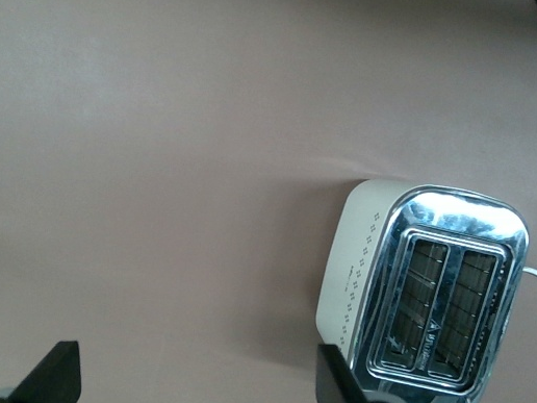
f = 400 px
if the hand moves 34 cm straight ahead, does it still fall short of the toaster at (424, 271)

No.

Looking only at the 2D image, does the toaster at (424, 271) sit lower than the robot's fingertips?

No.

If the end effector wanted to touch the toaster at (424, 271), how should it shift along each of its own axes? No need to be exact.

Right by 22 cm, then down by 4 cm, then forward by 26 cm.

